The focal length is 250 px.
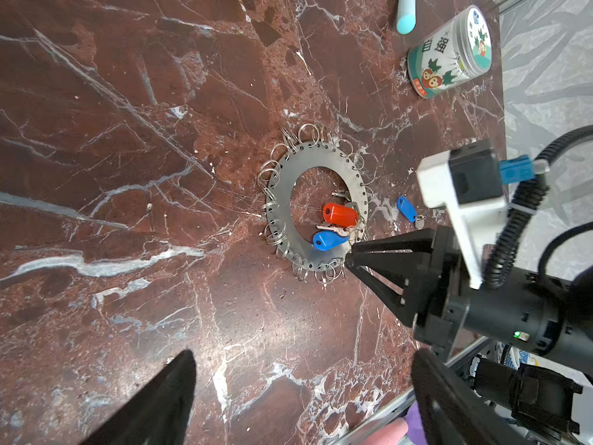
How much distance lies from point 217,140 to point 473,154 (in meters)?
0.202

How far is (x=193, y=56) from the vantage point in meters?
0.225

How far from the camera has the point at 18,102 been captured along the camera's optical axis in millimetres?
169

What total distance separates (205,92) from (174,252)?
13.6 cm

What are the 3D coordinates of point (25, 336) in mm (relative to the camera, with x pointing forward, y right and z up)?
(168, -175, -69)

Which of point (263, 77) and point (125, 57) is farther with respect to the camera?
point (263, 77)

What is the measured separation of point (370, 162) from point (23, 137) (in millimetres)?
332

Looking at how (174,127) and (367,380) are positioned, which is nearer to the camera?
(174,127)

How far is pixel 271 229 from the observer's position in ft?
0.852

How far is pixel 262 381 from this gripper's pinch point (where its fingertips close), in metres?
0.189

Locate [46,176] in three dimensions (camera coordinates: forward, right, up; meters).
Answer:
(0.175, -0.169, 0.029)

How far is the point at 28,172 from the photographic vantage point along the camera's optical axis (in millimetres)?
171

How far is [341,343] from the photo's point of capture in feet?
1.006

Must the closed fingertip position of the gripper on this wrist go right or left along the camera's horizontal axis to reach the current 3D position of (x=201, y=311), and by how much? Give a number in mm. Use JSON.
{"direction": "left", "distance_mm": 86}

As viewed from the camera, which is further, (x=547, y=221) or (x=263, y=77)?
(x=547, y=221)

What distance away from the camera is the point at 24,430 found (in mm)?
167

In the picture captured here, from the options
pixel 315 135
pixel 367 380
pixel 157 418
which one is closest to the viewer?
pixel 157 418

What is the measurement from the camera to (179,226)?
8.53 inches

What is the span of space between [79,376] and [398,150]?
418 millimetres

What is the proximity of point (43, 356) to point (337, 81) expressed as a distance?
36.2 cm

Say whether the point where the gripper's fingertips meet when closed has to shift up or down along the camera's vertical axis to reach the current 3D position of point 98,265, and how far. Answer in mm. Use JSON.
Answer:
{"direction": "up", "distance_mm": 21}

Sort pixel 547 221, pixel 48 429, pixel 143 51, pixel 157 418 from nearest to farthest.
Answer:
pixel 157 418 → pixel 48 429 → pixel 143 51 → pixel 547 221

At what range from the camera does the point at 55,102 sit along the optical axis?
0.584 feet

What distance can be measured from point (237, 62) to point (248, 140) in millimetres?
71

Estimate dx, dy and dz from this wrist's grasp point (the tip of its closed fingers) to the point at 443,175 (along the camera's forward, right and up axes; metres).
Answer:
(0.060, 0.090, 0.078)

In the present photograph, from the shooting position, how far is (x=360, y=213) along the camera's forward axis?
31.4 cm

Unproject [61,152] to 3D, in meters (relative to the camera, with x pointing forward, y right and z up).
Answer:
(0.179, -0.163, 0.045)
